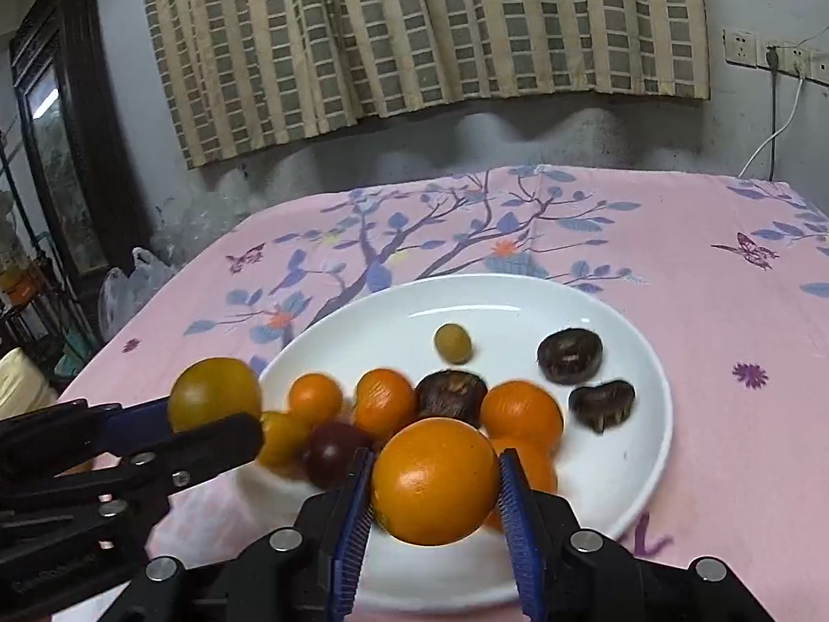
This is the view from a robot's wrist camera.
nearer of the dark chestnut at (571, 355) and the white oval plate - the white oval plate
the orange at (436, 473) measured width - 0.033 meters
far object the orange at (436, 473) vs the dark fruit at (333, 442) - the dark fruit
